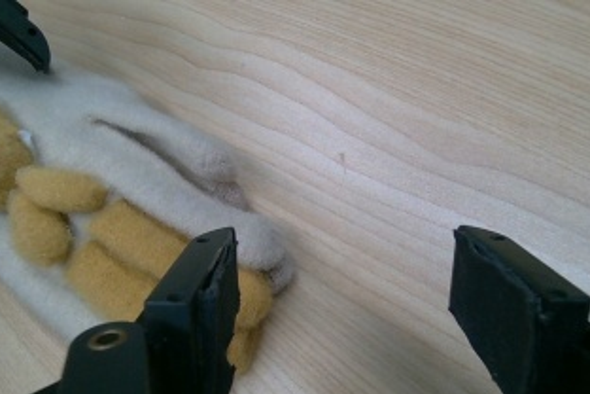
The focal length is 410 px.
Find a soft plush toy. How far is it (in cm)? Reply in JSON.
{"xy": [86, 190], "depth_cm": 14.1}
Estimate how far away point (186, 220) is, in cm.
14.2
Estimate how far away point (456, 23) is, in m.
0.18
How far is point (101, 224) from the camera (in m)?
0.14
